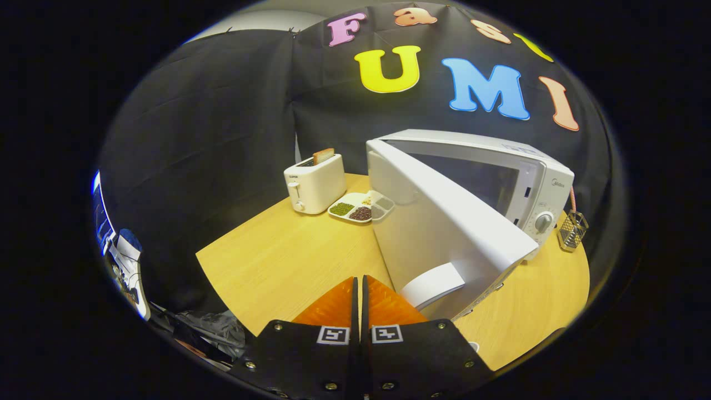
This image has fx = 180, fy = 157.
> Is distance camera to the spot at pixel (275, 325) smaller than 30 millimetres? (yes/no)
no
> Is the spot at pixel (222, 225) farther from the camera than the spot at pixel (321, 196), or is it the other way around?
the spot at pixel (222, 225)
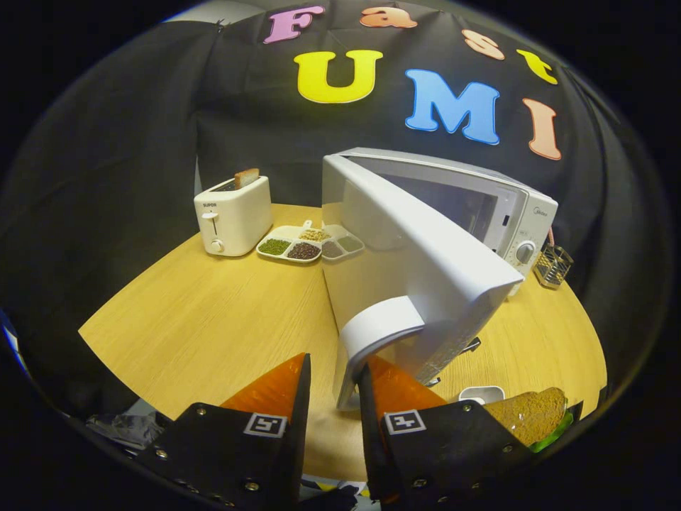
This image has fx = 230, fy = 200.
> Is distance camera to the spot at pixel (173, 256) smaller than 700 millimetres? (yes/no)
yes
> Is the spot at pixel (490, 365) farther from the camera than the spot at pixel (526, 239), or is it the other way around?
the spot at pixel (526, 239)
